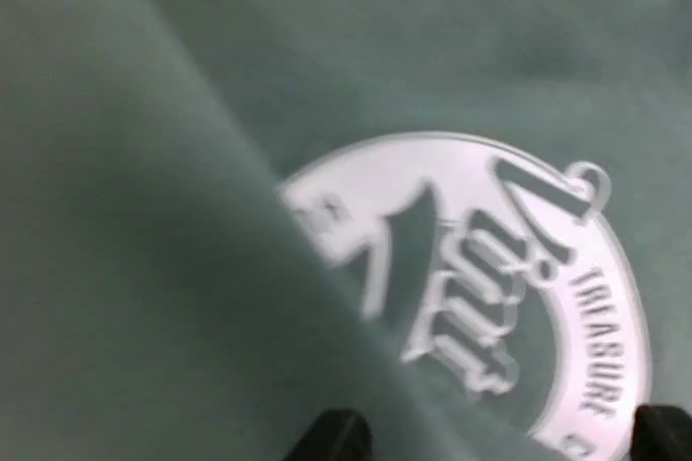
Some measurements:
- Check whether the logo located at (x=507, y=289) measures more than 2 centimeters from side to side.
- yep
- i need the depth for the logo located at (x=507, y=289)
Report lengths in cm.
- 17.5 centimeters
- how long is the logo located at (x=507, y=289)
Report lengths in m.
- 0.073 meters
